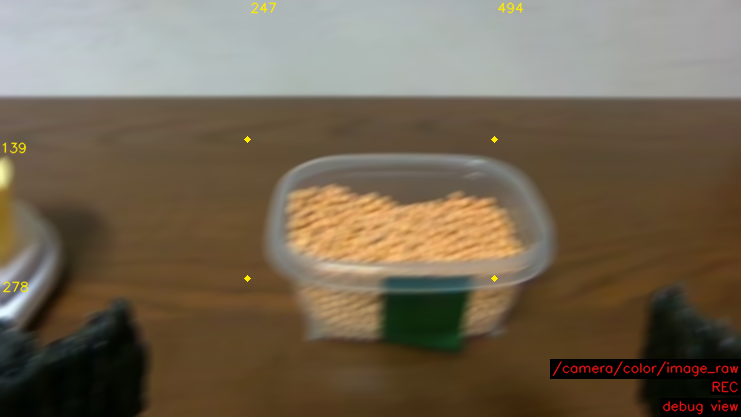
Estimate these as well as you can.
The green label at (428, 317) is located 0.185 meters from the end effector's fingertips.
